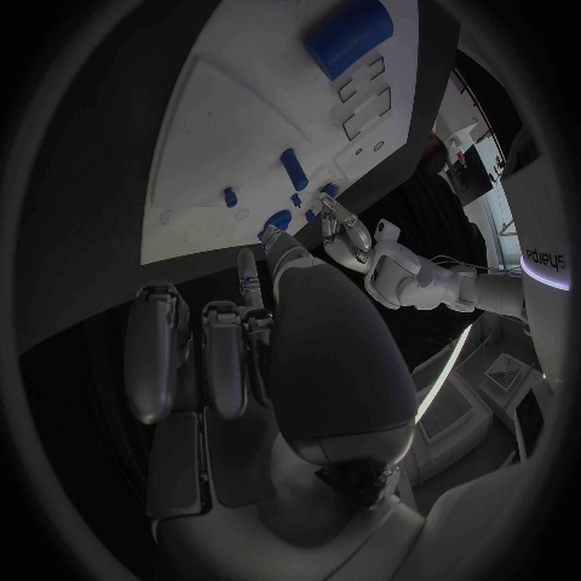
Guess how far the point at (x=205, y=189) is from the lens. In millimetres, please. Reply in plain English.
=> The camera sees the point at (x=205, y=189) at a depth of 138 millimetres.
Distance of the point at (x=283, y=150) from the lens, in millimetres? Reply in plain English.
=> Relative to the camera, the point at (x=283, y=150) sits at a depth of 151 millimetres.
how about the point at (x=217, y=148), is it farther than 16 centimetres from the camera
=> no
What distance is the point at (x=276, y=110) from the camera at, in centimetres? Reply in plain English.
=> Seen from the camera, the point at (x=276, y=110) lies at a depth of 10.9 centimetres.
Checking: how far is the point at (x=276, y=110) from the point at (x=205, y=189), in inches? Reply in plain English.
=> Going straight from the point at (x=276, y=110) to the point at (x=205, y=189) covers 3.6 inches.
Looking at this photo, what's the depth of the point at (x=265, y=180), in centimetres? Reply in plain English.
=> The point at (x=265, y=180) is at a depth of 18.1 centimetres.
